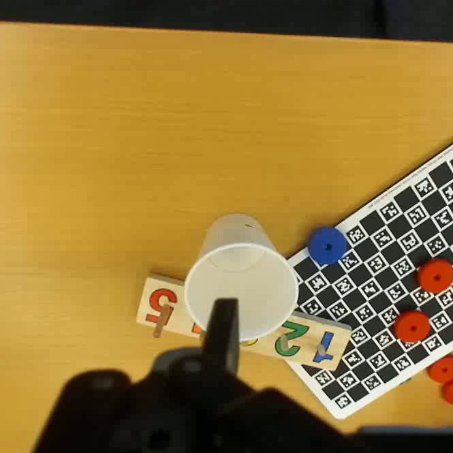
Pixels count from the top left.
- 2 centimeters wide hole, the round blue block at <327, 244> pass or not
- no
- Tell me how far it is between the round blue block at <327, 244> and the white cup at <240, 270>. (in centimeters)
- 9.4 centimeters
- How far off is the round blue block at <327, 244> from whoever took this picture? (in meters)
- 0.495 meters
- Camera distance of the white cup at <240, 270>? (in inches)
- 18.1 inches
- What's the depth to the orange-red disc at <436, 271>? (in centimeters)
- 50.8 centimeters
